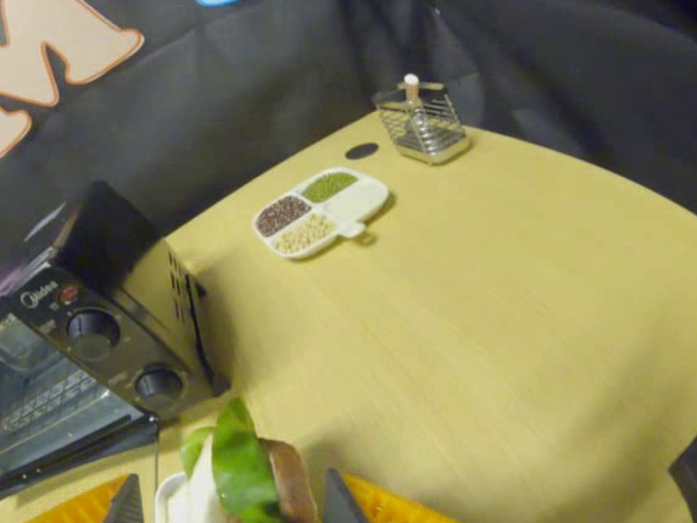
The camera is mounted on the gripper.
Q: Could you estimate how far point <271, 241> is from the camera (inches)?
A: 18.4 in
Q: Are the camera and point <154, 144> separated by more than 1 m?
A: no
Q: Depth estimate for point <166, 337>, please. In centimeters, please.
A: 24.9 cm
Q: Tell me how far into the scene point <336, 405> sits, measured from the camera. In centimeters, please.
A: 26.5 cm
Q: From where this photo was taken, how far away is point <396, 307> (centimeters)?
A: 32.9 cm
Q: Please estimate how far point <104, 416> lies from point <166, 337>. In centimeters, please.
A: 11.8 cm
